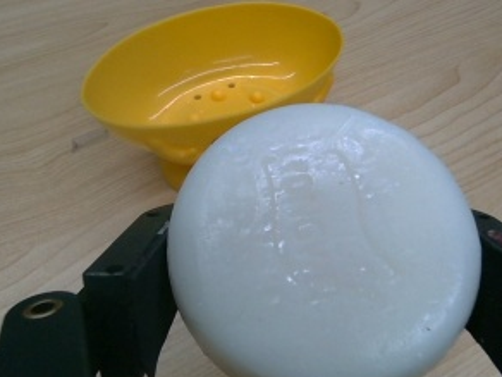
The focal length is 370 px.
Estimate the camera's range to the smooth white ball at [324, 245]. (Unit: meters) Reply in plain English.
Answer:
Measured from the camera, the smooth white ball at [324, 245] is 0.064 m away.
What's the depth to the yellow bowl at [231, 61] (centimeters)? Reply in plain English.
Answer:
The distance between the lens and the yellow bowl at [231, 61] is 20.5 cm.
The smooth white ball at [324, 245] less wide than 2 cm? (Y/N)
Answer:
N
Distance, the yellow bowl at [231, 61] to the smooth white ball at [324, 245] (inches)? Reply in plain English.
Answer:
The distance from the yellow bowl at [231, 61] to the smooth white ball at [324, 245] is 6.6 in.
